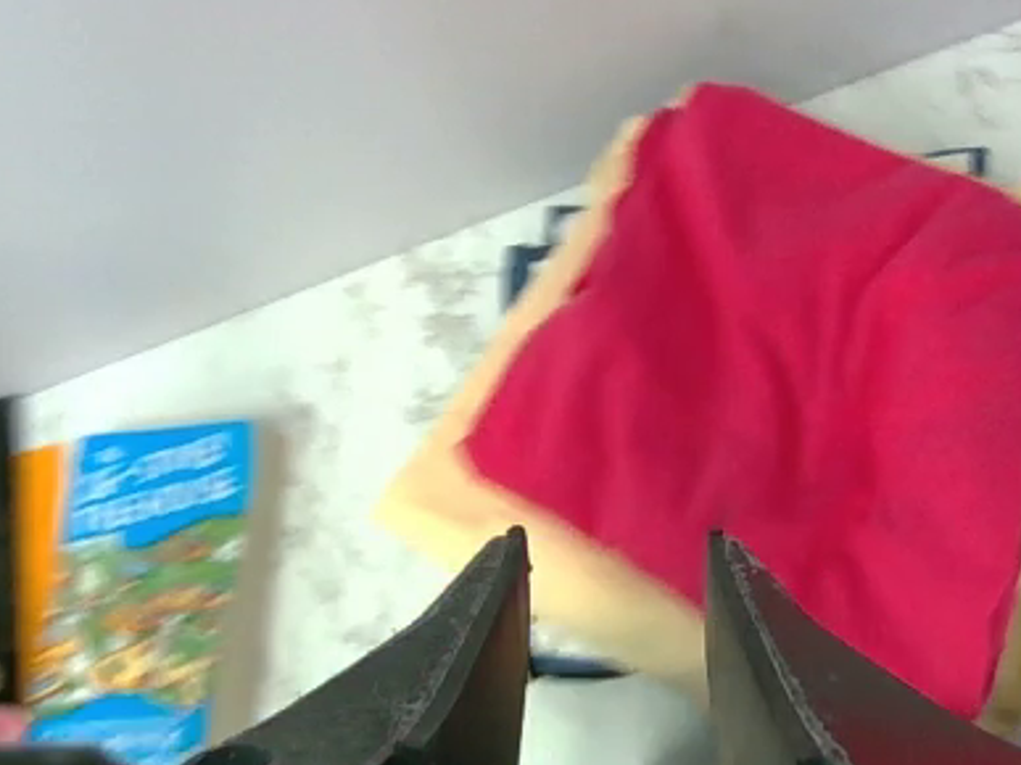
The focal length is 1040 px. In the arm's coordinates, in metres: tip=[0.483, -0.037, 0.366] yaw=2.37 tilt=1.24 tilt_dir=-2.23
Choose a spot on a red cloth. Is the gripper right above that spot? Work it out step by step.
Red cloth: at (824, 349)
Spot straight below the gripper: (861, 722)
Error right in the image ≈ 0.013 m (as if seen from straight overhead; perspective puts the point's pixel left of the landing spot)
Error up in the image ≈ 0.110 m
Image right, in the arm's axes = (cos(yaw), sin(yaw)) = (cos(2.37), sin(2.37)) = (-0.717, 0.697)
Image up, in the arm's axes = (-sin(yaw), cos(yaw)) = (-0.697, -0.717)
Move = error right · image right + error up · image up = 0.013 · (-0.717, 0.697) + 0.110 · (-0.697, -0.717) = (-0.086, -0.070) m
New position = tip + move = (0.483, -0.037) + (-0.086, -0.070) = (0.397, -0.107) m
Length of the move = √((-0.086)² + (-0.070)²) = 0.111 m
Lined up (within 0.02 m)? 0.111 ≥ 0.02, so no
